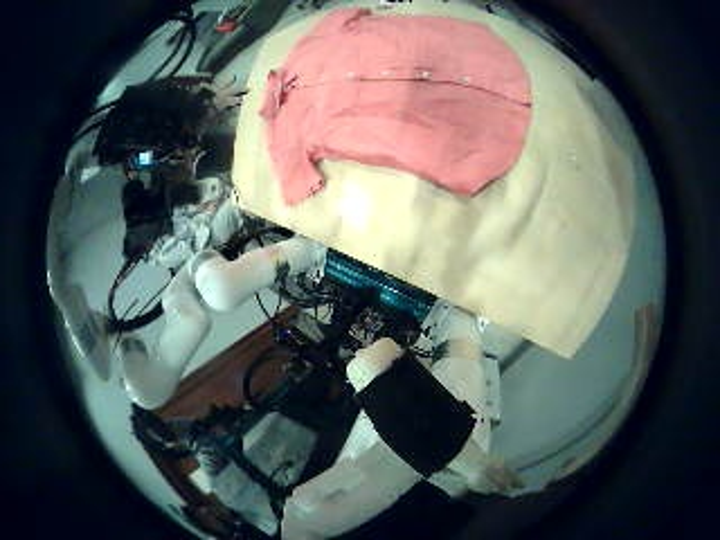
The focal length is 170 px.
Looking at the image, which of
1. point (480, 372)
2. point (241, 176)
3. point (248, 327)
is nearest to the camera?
point (480, 372)

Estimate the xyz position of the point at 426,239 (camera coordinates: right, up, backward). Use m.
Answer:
(0.136, 0.049, -0.302)

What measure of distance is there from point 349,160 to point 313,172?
3.26 inches

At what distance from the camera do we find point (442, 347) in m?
0.26

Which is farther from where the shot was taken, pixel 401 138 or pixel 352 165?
pixel 352 165

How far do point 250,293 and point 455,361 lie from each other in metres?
0.40

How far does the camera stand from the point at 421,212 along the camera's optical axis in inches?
11.41

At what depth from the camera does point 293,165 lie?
385mm

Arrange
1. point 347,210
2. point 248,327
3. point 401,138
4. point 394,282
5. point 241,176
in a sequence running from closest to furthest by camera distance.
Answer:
point 401,138 → point 347,210 → point 394,282 → point 241,176 → point 248,327

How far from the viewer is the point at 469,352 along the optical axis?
222 mm

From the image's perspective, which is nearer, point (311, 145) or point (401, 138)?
point (401, 138)

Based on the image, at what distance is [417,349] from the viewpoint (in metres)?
0.49

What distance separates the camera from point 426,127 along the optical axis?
22.1 centimetres

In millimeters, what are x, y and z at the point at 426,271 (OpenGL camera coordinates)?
(143, -11, -321)

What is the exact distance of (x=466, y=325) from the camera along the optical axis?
0.28 m

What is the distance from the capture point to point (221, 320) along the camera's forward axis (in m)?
1.34

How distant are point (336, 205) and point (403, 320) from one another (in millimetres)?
343

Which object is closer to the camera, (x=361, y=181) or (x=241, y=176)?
(x=361, y=181)

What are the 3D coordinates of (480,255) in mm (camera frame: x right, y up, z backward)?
(226, 18, -259)

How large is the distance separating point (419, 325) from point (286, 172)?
0.55 m

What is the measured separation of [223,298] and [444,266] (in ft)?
1.40

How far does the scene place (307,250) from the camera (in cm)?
45.2

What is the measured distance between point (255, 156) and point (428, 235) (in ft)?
1.90
